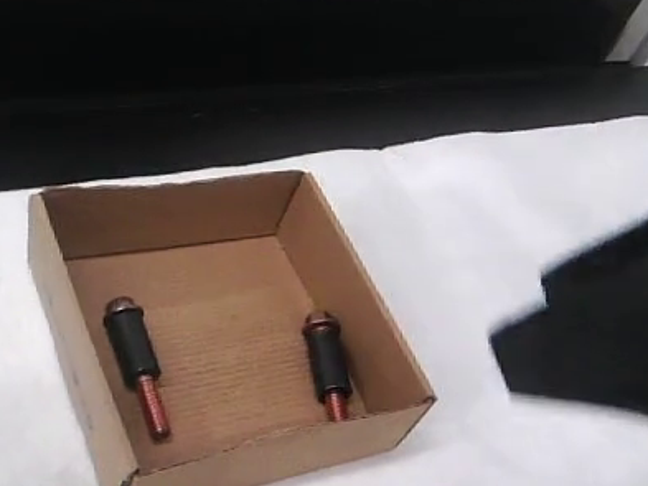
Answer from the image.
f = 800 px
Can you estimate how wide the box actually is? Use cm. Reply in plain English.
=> I'd estimate 15.8 cm.
